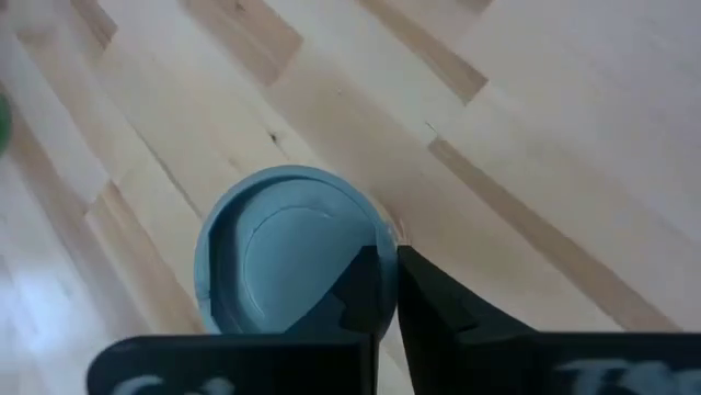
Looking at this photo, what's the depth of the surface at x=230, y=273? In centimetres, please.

12 cm

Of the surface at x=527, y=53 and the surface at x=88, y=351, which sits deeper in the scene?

the surface at x=88, y=351

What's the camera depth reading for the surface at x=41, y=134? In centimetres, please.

31 cm

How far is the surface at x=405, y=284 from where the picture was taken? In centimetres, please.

9 cm

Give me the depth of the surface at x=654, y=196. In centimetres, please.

14 cm

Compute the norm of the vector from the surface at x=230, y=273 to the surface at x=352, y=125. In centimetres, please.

11 cm

